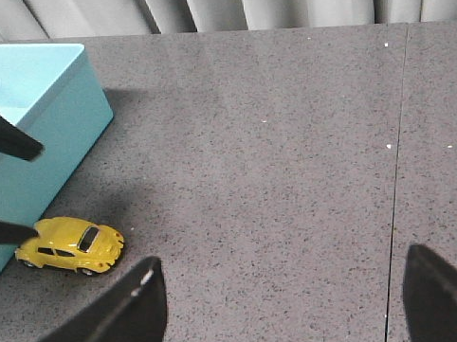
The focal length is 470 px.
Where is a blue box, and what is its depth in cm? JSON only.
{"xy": [66, 100], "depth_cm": 50.8}
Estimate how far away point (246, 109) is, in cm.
56.4
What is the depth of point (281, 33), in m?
0.667
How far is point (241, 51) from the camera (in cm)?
65.3
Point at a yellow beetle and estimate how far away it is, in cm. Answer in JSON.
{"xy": [77, 244], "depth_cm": 42.1}
